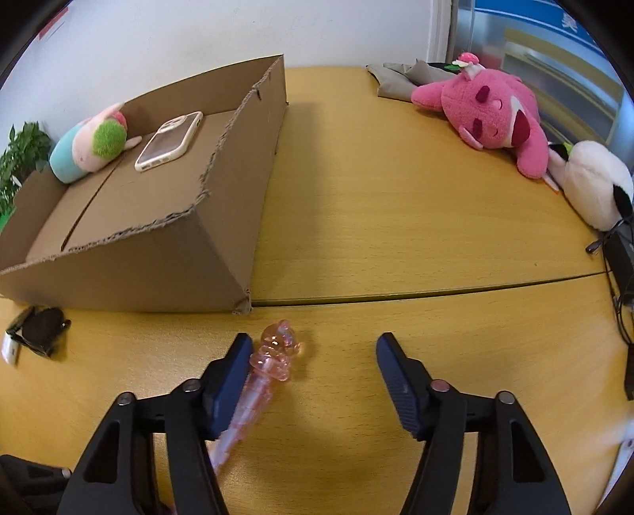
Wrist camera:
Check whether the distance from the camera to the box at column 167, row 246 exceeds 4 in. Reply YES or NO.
NO
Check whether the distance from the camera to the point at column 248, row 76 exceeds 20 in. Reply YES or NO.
NO
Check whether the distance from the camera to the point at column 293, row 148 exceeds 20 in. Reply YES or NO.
NO
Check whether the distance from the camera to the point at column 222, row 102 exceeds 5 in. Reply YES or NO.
YES
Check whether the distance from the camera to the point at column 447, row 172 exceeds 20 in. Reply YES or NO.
NO
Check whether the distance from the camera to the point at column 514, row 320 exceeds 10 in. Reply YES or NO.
NO
